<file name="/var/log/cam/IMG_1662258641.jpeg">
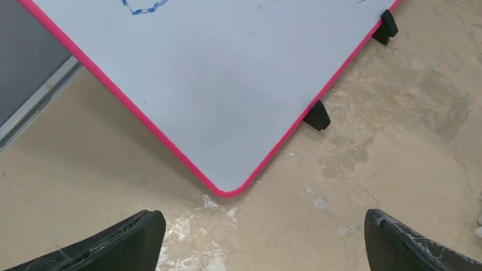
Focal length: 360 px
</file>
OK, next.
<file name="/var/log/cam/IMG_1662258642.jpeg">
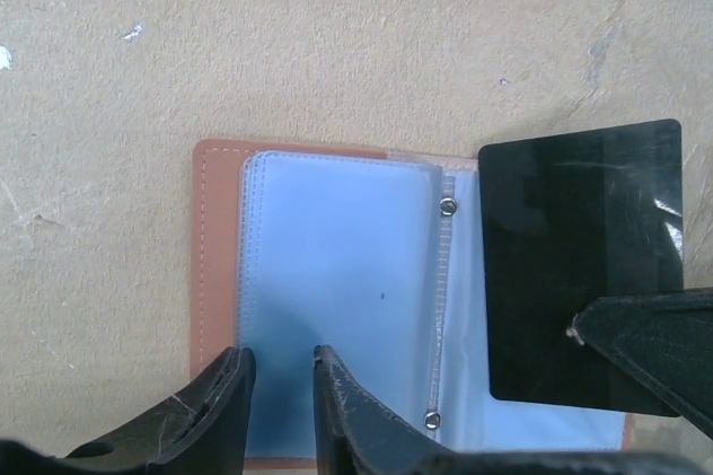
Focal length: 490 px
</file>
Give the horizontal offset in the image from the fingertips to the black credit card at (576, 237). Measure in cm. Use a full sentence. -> Relative to the jaws, the side-to-side position of the black credit card at (576, 237) is 9.0 cm to the right.
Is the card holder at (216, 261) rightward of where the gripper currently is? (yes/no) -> no
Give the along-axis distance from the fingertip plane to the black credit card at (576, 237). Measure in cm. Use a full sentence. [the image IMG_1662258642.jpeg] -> Along the tool axis, the black credit card at (576, 237) sits beyond the tool tip by 2.5 cm.
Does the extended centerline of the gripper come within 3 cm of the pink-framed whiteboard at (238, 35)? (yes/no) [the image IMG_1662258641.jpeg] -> no
